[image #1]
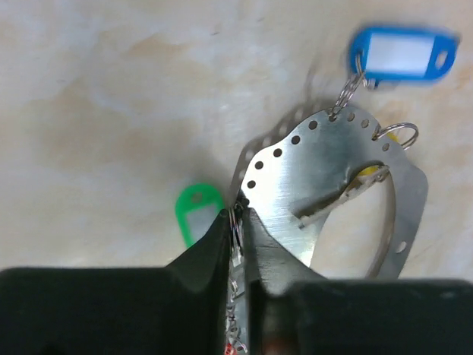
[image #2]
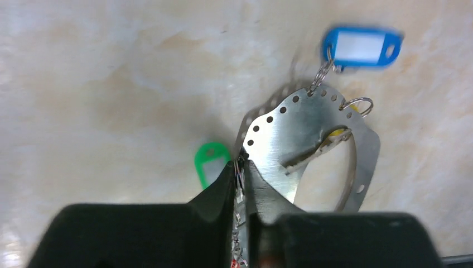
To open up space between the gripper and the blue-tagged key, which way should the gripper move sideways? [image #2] Left.
